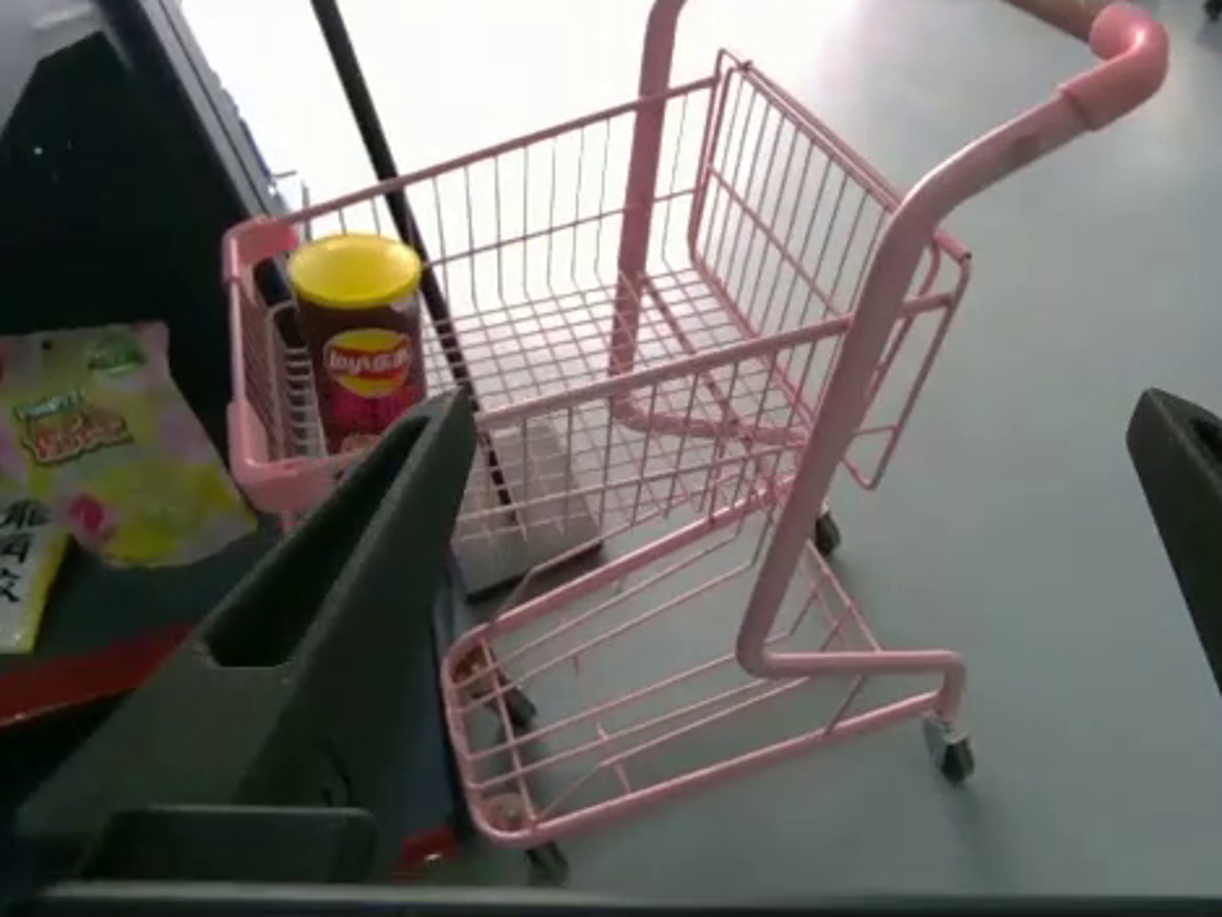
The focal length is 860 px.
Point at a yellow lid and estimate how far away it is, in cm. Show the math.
Location: (355, 269)
Endpoints: (290, 272), (418, 272)
Span in the image = 418 - 290 = 128 px
Physical span ~ 6.7 cm
Depth = focal length * physical span / span in the image = 860 * 6.7 / 128 = 45.0 cm
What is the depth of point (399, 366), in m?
0.51
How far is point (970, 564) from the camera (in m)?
1.36
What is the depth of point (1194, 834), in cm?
107.7
